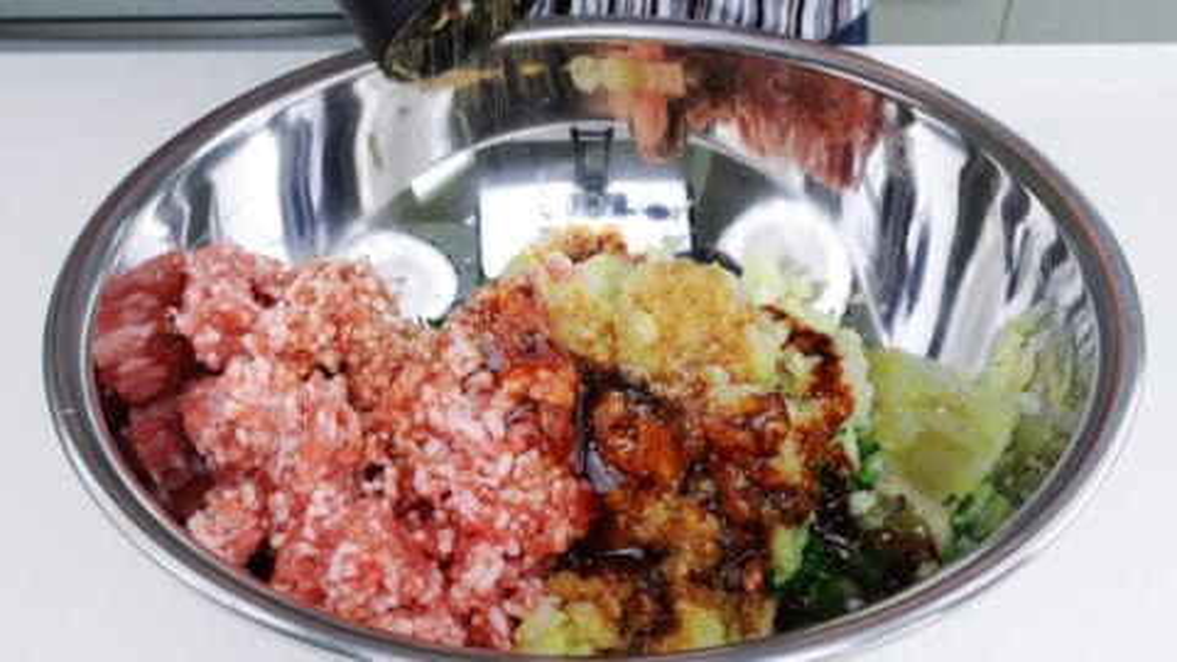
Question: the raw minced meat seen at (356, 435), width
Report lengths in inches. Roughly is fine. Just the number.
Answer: 6

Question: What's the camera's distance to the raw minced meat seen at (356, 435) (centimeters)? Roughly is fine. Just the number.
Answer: 62

